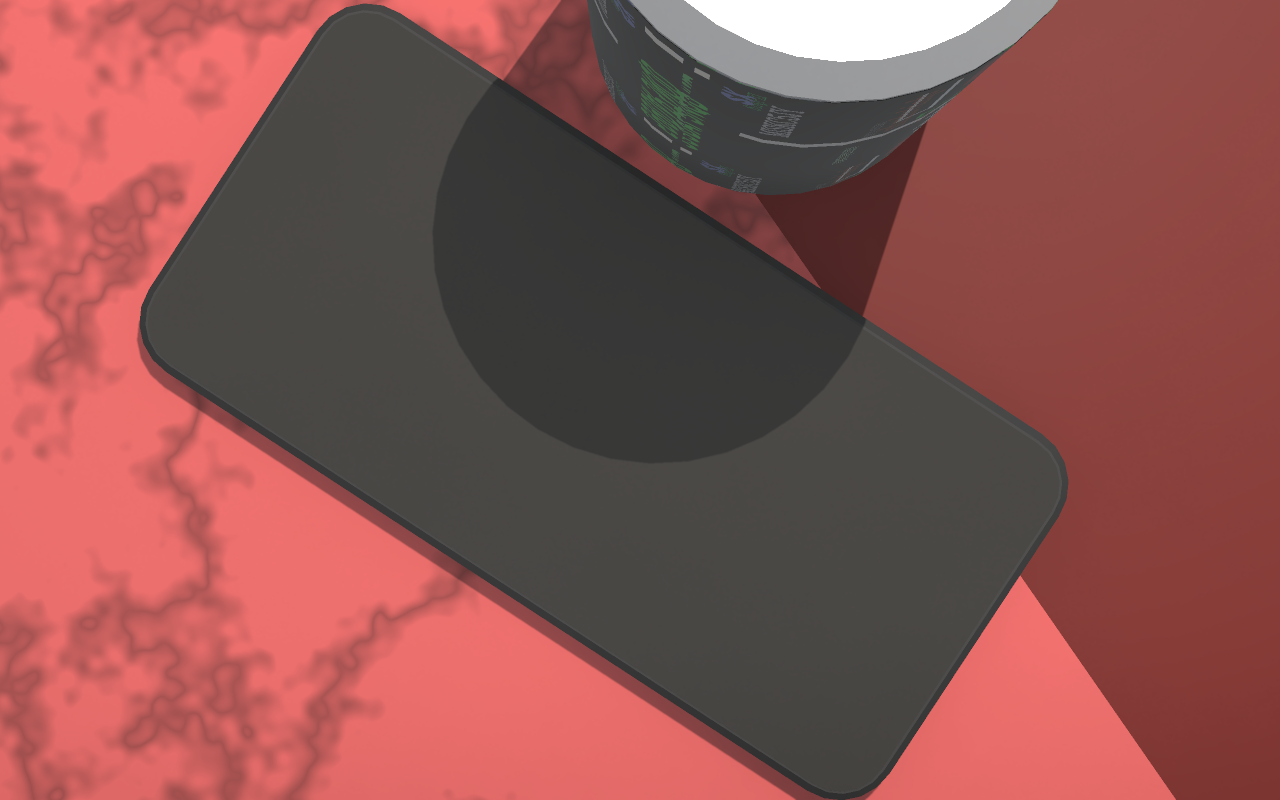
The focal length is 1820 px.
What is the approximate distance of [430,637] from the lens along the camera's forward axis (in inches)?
13.19

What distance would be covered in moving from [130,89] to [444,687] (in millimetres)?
124

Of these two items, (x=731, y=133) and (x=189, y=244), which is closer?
(x=731, y=133)

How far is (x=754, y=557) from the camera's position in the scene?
32.7 cm

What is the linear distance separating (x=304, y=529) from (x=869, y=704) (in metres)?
0.108

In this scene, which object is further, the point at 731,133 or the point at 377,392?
the point at 377,392

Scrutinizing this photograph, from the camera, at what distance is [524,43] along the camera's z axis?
33.3cm

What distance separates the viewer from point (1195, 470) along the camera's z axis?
0.335 meters

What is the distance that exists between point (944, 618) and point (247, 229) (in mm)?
143

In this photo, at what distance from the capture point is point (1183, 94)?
0.334 metres

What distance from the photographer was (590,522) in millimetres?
326

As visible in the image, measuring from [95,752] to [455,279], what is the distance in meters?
0.110

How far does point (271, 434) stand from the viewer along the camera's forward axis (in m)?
0.327

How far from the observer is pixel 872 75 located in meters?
0.213

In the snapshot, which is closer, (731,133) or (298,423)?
(731,133)

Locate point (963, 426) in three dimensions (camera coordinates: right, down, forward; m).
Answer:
(0.058, 0.005, 0.326)

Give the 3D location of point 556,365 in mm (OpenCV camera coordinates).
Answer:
(-15, -6, 326)
